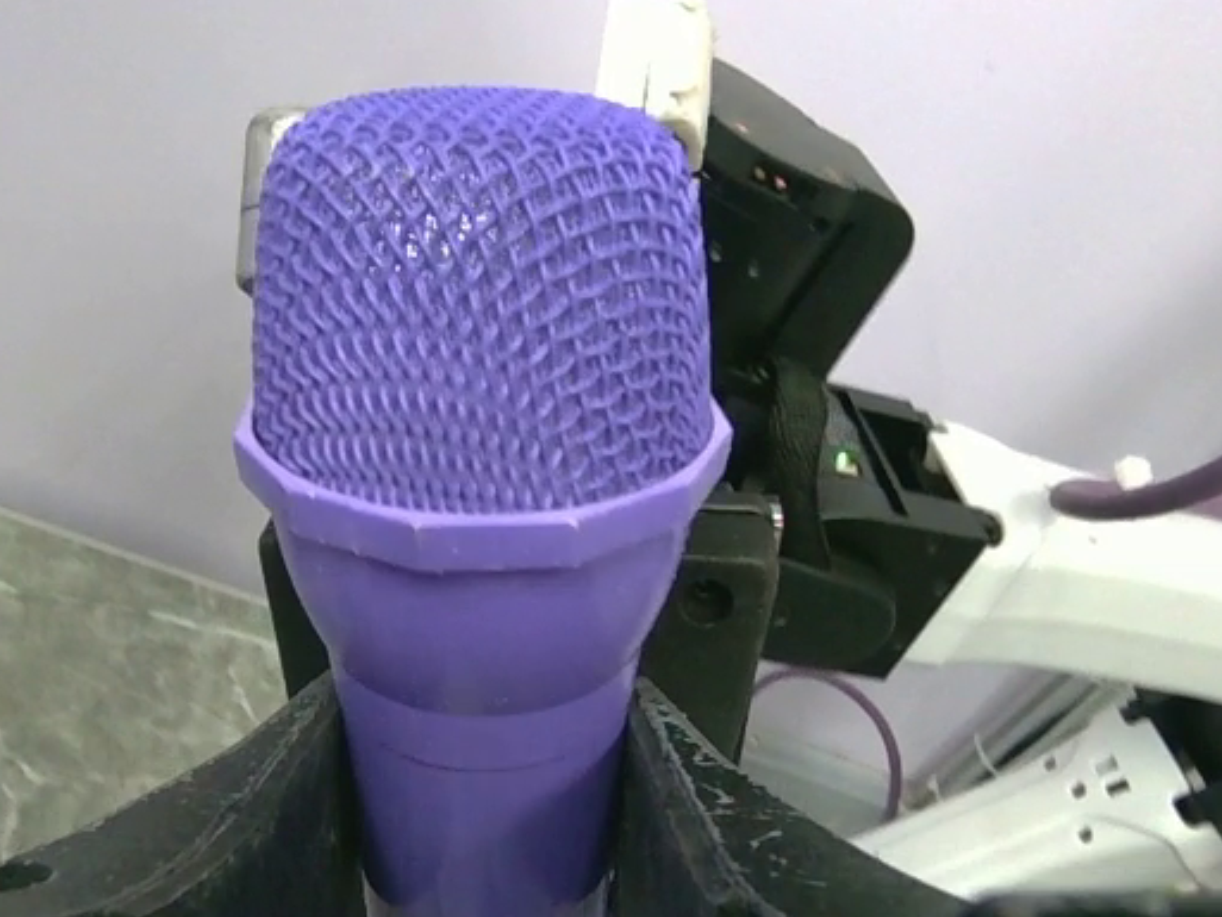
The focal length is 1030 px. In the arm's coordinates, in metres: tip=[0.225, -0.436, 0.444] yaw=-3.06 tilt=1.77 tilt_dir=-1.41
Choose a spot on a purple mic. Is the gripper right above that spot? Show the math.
Purple mic: pixel (482, 434)
Spot straight below the gripper: below the picture
Offset right in the picture: about -0.019 m
Offset up in the picture: about -0.029 m (measured in the arm's xy plane; from this camera angle, the point appears above the landing spot)
Picture right, in the arm's axes = (cos(yaw), sin(yaw)) = (cos(-3.06), sin(-3.06)) = (-0.997, -0.082)
Picture up, in the arm's axes = (-sin(yaw), cos(yaw)) = (0.082, -0.997)
Move = offset right * picture right + offset up * picture up = -0.019 * (-0.997, -0.082) + (-0.029) * (0.082, -0.997) = (0.017, 0.030) m
Goal = tip + move = (0.225, -0.436) + (0.017, 0.030) = (0.242, -0.406) m
Length of the move = sqrt(0.017^2 + 0.030^2) = 0.034 m
Lined up (within 0.02 m)? 0.034 >= 0.02, so no
